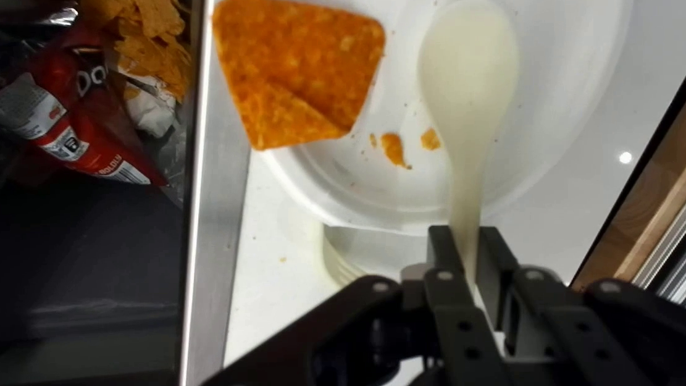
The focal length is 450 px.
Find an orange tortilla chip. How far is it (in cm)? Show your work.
Position in the image: (302, 67)
Edge pixels: (224, 74), (375, 74)
Apparent size = 375 - 224 = 151 px
Actual size ≈ 4.8 cm
Distance from the camera = focal length × actual size / apparent size = 450 × 4.8 / 151 = 14.3 cm
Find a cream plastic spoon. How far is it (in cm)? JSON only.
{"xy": [468, 91], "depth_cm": 16.8}
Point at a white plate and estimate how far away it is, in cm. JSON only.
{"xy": [555, 147], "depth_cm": 21.1}
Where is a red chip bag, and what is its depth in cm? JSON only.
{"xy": [99, 110], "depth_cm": 39.0}
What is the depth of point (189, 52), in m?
0.42
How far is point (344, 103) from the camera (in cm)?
15.2
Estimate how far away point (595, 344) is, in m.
0.09
